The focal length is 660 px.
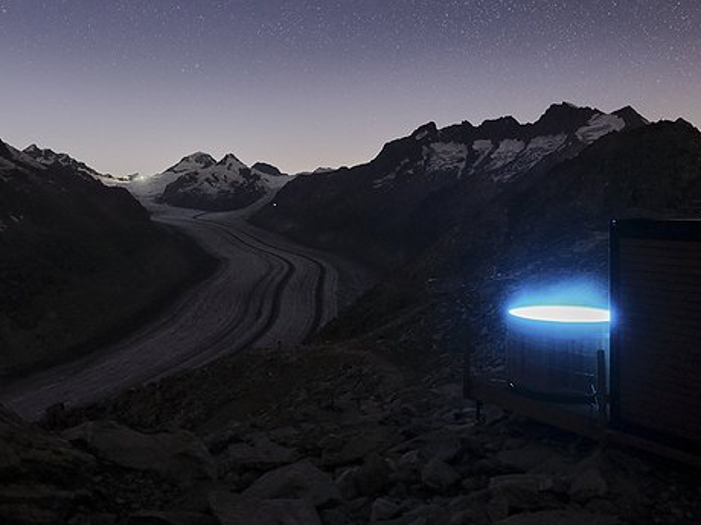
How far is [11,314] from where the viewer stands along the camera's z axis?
4012 cm

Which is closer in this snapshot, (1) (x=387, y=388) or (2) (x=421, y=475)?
(2) (x=421, y=475)

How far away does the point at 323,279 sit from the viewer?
177 feet

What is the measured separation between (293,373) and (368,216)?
53432 millimetres

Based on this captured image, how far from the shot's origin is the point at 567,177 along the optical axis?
1436 inches

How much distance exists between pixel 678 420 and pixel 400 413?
699cm

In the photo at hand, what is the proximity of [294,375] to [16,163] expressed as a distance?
48.8m

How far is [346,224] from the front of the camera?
75.8 metres

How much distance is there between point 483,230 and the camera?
37.6m

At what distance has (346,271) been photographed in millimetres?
58794

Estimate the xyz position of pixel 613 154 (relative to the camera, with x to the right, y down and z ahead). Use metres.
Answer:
(14.14, -5.81, 35.34)

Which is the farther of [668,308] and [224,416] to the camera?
[224,416]

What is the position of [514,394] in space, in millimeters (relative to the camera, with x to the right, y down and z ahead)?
(2985, 2415, 11999)

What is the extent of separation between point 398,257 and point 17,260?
3266cm

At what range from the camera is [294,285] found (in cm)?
5105

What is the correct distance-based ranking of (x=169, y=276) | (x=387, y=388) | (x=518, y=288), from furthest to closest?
(x=169, y=276) > (x=518, y=288) > (x=387, y=388)

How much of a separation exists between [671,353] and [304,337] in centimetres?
2984

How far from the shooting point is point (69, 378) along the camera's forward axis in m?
32.6

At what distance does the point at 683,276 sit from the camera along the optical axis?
9.74 metres

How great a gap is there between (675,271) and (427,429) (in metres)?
6.09

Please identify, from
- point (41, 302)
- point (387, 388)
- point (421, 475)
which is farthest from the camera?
point (41, 302)

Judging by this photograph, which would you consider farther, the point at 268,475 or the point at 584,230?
the point at 584,230

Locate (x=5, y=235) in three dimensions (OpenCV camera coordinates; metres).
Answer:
(-24.64, -1.96, 47.69)
